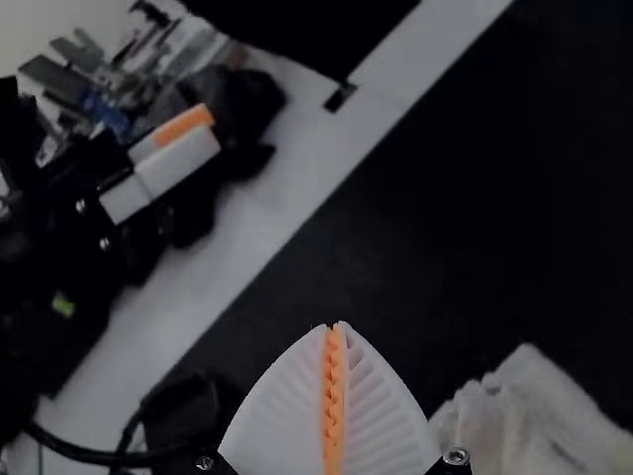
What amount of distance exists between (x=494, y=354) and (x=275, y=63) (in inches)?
28.62

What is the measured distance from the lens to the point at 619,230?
0.970ft

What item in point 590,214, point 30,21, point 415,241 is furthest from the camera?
point 30,21

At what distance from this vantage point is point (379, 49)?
653 millimetres

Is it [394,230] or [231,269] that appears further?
[231,269]

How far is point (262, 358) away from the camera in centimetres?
48.3

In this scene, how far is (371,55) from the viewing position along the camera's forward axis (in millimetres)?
660

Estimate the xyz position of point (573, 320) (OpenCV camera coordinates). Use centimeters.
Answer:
(14.9, 4.3, 29.4)

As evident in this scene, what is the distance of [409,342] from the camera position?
0.378 metres

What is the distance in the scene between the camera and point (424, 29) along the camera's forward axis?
23.71 inches

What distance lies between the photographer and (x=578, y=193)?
0.333 m

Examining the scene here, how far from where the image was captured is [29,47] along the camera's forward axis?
1.798 m

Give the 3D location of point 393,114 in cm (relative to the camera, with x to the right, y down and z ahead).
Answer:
(7.2, -13.8, 55.1)

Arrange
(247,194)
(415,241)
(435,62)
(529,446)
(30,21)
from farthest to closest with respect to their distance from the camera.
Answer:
(30,21) → (247,194) → (435,62) → (415,241) → (529,446)

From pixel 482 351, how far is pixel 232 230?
406mm

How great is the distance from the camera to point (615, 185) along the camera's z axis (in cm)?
31.2

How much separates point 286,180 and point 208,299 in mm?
165

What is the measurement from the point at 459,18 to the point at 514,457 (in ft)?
1.605

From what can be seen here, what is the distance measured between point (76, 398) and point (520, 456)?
741 mm

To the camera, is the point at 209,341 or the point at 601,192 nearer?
the point at 601,192

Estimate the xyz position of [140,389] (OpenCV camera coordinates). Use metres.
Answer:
(-0.229, 0.177, 0.631)

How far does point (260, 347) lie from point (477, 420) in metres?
0.260
